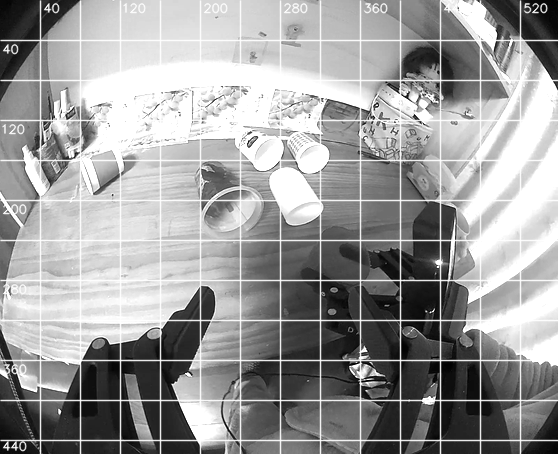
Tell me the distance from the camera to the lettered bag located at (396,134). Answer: 19.9 inches
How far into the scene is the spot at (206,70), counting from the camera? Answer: 14.8 inches
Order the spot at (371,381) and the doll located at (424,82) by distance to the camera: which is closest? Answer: the doll located at (424,82)
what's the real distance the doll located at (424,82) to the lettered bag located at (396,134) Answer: 8.2 inches
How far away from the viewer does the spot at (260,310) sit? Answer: 10.4 inches
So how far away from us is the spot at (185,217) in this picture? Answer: 12.5 inches
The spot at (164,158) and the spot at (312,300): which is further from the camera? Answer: the spot at (164,158)
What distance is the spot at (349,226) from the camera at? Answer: 15.1 inches
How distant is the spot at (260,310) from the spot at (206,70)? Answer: 20.5 inches
